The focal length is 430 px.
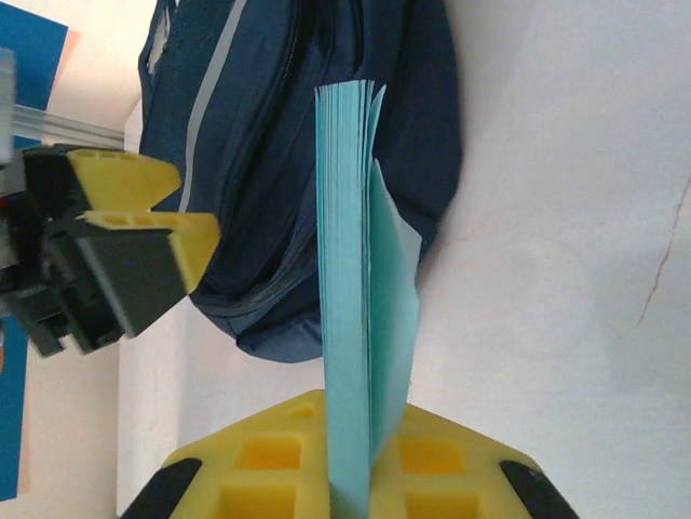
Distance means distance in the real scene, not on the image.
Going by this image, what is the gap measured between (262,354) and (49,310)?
0.393 ft

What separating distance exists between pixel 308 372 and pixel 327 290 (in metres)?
0.262

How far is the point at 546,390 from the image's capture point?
0.609 ft

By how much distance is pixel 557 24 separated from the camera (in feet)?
0.636

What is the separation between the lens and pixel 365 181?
0.233ft

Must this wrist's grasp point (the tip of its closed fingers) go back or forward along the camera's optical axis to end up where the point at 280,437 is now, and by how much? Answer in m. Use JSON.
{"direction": "back", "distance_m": 0.023}

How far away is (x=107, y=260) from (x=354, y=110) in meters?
0.151

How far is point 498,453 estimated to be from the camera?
0.213ft

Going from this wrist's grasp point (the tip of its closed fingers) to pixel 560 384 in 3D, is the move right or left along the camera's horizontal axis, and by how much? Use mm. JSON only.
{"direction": "right", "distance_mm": 92}

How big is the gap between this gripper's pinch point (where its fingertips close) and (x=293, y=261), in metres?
0.130

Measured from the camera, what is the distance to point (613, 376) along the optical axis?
0.166 metres

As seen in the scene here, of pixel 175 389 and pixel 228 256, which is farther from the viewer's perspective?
pixel 175 389

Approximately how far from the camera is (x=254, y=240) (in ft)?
0.934

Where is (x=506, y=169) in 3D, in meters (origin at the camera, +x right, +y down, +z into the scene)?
(0.080, -0.044, 0.208)

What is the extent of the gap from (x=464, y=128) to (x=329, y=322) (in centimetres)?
19.1

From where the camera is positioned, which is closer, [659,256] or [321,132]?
[321,132]

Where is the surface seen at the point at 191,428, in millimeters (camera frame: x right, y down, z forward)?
(-172, 191, 478)

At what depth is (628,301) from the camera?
164mm

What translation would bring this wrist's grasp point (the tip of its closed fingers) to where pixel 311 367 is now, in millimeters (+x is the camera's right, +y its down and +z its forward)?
(-25, 46, 222)

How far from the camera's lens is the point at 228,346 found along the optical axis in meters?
0.422

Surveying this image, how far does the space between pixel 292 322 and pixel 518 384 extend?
12.3 cm

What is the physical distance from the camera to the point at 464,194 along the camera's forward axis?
226mm

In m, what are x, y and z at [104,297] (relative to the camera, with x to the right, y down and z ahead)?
(-0.108, 0.017, 0.191)

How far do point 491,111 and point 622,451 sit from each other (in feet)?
0.533

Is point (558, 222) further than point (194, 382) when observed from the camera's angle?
No

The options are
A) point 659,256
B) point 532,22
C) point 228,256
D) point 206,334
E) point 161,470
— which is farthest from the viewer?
point 206,334

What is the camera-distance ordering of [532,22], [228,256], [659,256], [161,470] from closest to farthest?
[161,470], [659,256], [532,22], [228,256]
